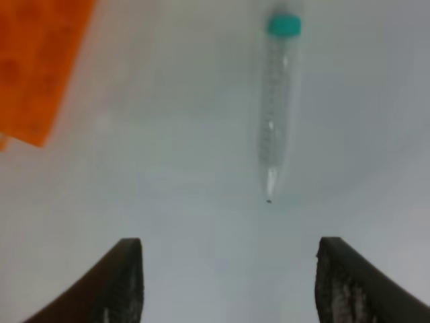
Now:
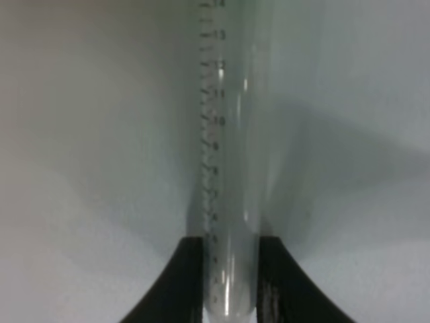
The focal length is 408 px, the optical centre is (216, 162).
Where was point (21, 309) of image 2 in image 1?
[160, 171]
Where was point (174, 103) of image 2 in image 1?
[244, 81]
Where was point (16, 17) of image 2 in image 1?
[187, 43]
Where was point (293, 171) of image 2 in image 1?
[289, 112]
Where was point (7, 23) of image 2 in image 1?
[183, 45]
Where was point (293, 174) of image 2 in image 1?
[289, 113]
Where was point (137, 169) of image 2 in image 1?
[225, 107]
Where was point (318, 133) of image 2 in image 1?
[300, 97]
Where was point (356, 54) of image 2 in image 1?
[315, 67]
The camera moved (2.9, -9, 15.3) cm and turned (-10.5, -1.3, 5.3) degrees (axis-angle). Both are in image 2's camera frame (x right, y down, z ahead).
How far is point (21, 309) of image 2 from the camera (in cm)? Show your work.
Same point in image 1: (160, 171)
Lens distortion: small
Corrected for the turn = (160, 171) rotated by (10.5, 1.3, -5.3) degrees = (166, 101)
Parallax in y = 101 − 309 = -208 px
Pixels from centre = 101 − 162 = -61 px
Depth = (focal length × move down − pixels from centre × move ahead) ÷ parallax = (408 × (-9) − (-61) × 15.3) ÷ (-208) = (-3672 − (-933.3)) ÷ (-208) = -2738.7 ÷ (-208) = 13.2 cm
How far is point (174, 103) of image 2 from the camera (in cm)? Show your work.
Same point in image 1: (244, 81)
Lens distortion: small
Corrected for the turn = (244, 81) rotated by (10.5, 1.3, -5.3) degrees = (244, -4)
Parallax in y = -4 − 103 = -107 px
Pixels from centre = -4 − 162 = -166 px
Depth = (focal length × move down − pixels from centre × move ahead) ÷ parallax = (408 × (-9) − (-166) × 15.3) ÷ (-107) = (-3672 − (-2539.8)) ÷ (-107) = -1132.2 ÷ (-107) = 10.6 cm
